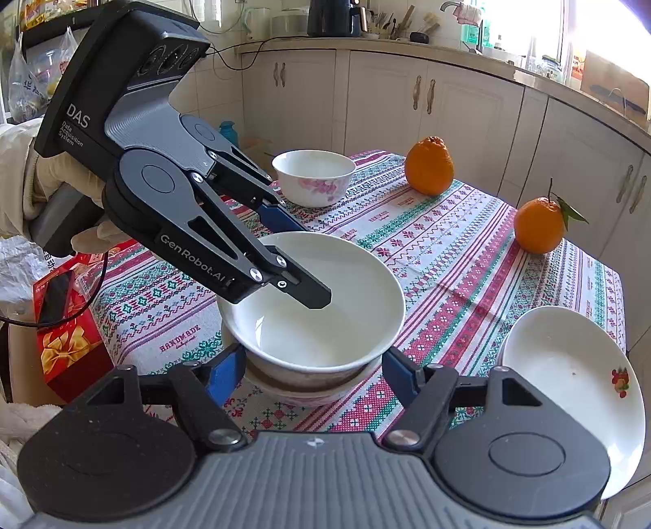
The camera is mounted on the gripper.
Weighing the surface at (518,101) against the red gift box at (66,350) for camera distance, the nearer is the red gift box at (66,350).
In this photo, of the surface at (293,508) and the surface at (166,322), the one closer to the camera is the surface at (293,508).
The surface at (334,128) sits 134 cm from the camera.
Looking through the camera, the surface at (466,143) is about 93 cm away.
Looking through the camera, the surface at (81,385) is about 36 cm away.
